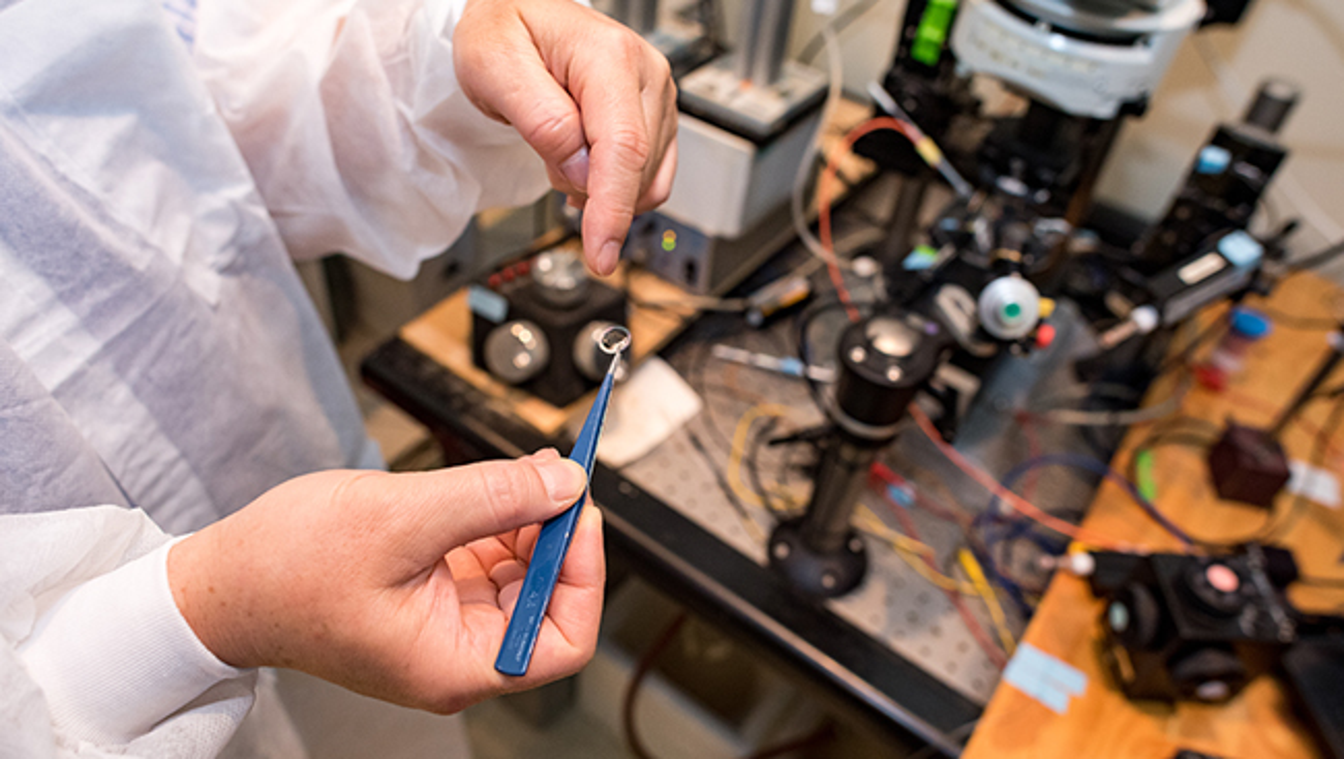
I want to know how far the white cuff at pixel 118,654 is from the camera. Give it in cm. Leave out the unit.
30.1
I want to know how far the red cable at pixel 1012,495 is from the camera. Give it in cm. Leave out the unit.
60.7
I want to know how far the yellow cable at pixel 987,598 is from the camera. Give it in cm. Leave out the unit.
55.2
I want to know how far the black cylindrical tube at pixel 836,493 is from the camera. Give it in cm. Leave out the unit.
51.8
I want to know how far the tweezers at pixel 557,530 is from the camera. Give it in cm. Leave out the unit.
33.4
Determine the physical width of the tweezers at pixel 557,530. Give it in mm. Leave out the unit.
11
